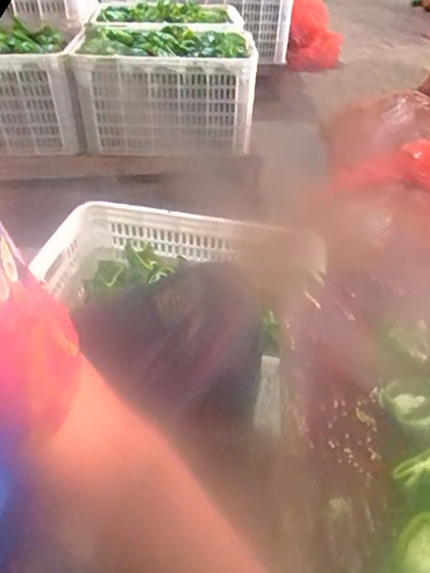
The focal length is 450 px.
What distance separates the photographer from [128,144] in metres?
1.33

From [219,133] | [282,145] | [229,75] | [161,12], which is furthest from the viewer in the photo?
[282,145]

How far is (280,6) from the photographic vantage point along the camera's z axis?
73.42 inches

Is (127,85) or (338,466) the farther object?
(127,85)

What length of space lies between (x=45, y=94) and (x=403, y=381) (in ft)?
3.86

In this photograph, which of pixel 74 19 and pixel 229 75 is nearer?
pixel 229 75

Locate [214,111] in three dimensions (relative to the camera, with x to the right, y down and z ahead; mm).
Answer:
(-2, -495, 1283)

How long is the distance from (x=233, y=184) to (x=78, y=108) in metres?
0.50

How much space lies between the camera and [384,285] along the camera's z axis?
699 millimetres

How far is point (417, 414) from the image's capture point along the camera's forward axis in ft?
1.66

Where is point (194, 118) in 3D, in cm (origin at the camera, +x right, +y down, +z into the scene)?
(-5.8, -48.2, 130.3)

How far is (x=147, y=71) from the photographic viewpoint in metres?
1.24

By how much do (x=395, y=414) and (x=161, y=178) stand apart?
108.2cm

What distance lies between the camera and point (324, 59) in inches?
92.54

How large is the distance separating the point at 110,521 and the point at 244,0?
2.02 meters

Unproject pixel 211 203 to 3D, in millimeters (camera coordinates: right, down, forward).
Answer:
(-10, -267, 1459)

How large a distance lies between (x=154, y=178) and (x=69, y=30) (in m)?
0.55

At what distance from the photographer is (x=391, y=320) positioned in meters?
0.62

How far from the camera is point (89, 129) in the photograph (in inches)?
51.52

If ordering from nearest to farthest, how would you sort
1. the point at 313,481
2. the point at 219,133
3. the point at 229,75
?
1. the point at 313,481
2. the point at 229,75
3. the point at 219,133

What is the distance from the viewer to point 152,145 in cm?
134.6

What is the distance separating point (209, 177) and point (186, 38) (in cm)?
39.8

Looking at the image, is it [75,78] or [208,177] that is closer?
[75,78]
